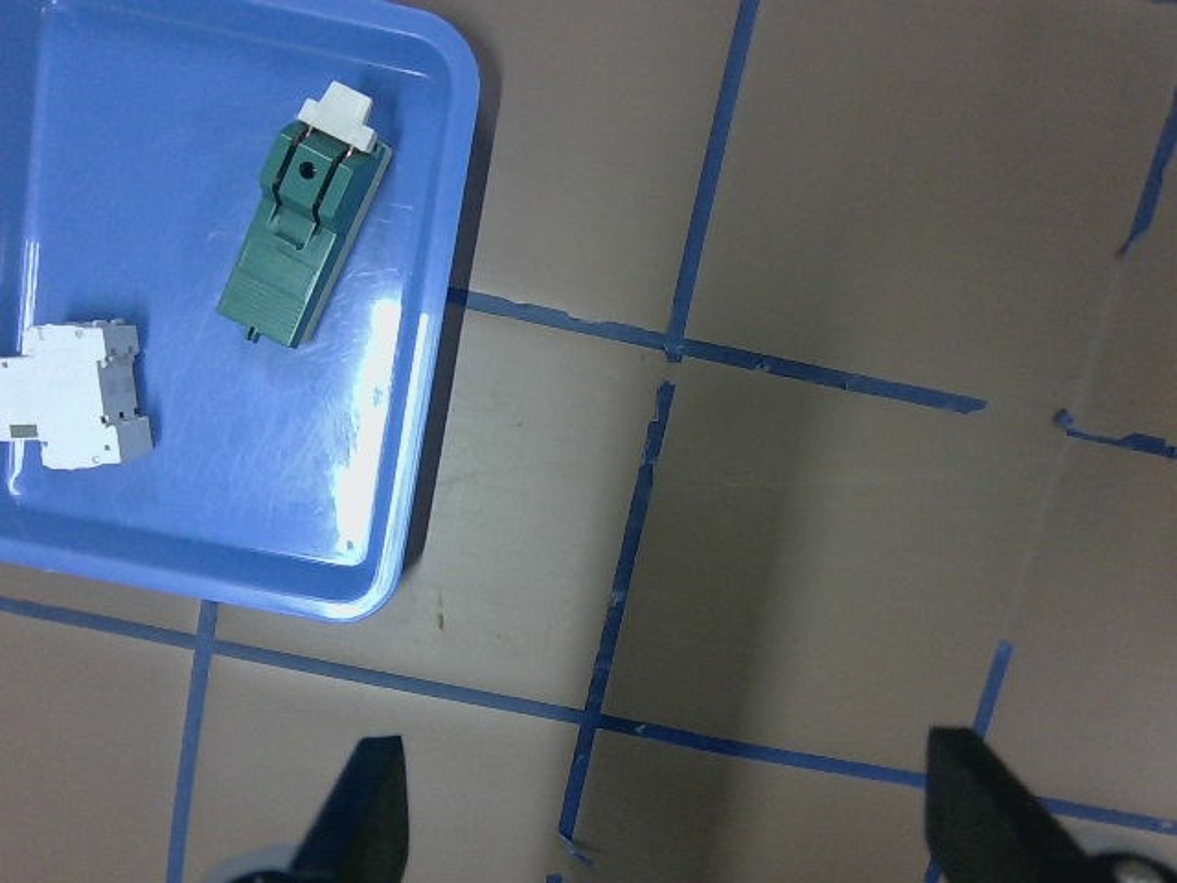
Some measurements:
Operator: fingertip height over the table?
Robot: 34.5 cm
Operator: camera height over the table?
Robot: 49.2 cm
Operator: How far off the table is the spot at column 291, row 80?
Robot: 0.0 cm
